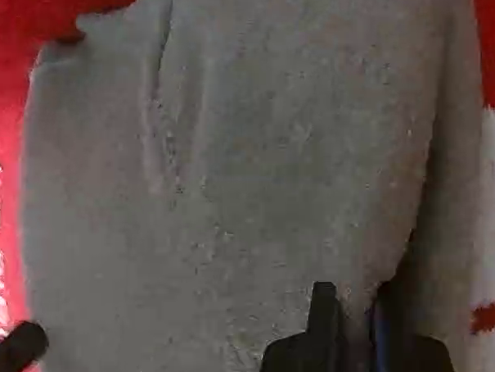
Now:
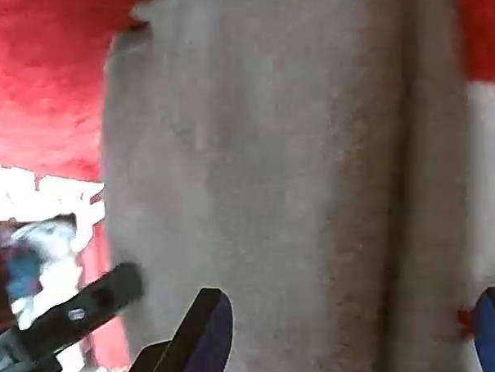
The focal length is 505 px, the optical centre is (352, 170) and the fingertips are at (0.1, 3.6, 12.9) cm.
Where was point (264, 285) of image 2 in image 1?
[286, 285]
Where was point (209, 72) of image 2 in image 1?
[212, 79]
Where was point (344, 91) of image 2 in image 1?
[394, 101]
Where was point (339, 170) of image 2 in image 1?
[388, 169]
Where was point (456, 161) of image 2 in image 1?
[475, 173]
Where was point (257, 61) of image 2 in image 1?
[279, 70]
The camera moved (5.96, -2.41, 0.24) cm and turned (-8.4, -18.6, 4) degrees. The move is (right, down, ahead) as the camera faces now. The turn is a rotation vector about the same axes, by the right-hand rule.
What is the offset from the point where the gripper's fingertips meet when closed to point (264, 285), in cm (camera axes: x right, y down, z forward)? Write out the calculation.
In image 1: (286, 285)
Lens distortion: small
Corrected for the turn = (286, 285) rotated by (8.4, 18.6, -4) degrees = (457, 208)
Disparity in x = 457 − 264 = 193 px
Pixels from centre = 457 − 352 = 105 px
Depth = (focal length × move right − pixels from centre × move ahead) / disparity = (505 × 5.96 − 105 × 0.24) / 193 = (3009.8 − 25.2) / 193 = 2984.6 / 193 = 15.5 cm
Right of the camera ≈ -2.8 cm
Down from the camera ≈ 3.6 cm
Offset = (right, down, depth) − fingertips = (-2.8, 3.6, 15.5) − (0.1, 3.6, 12.9) = (-2.9, 0.0, 2.6) cm
Between the fingers? no
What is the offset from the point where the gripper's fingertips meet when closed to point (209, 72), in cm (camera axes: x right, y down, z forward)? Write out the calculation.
In image 1: (212, 79)
Lens distortion: small
Corrected for the turn = (212, 79) rotated by (8.4, 18.6, -4) degrees = (369, 9)
Disparity in x = 369 − 209 = 160 px
Pixels from centre = 369 − 352 = 17 px
Depth = (focal length × move right − pixels from centre × move ahead) / disparity = (505 × 5.96 − 17 × 0.24) / 160 = (3009.8 − 4.08) / 160 = 3005.72 / 160 = 18.8 cm
Right of the camera ≈ -5.5 cm
Down from the camera ≈ -3.8 cm
Offset = (right, down, depth) − fingertips = (-5.5, -3.8, 18.8) − (0.1, 3.6, 12.9) = (-5.6, -7.4, 5.9) cm
Between the fingers? no
